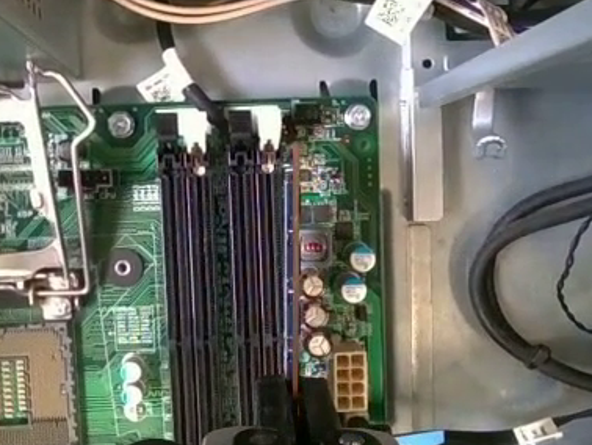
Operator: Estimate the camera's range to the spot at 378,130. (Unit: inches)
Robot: about 7.7 in
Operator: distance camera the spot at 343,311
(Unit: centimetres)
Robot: about 18.9 cm
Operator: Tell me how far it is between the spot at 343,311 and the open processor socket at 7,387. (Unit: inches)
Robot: about 4.2 in
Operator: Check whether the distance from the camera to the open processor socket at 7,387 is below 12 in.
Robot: yes
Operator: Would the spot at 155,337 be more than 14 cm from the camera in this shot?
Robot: yes
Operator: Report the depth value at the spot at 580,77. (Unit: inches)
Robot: about 7.6 in
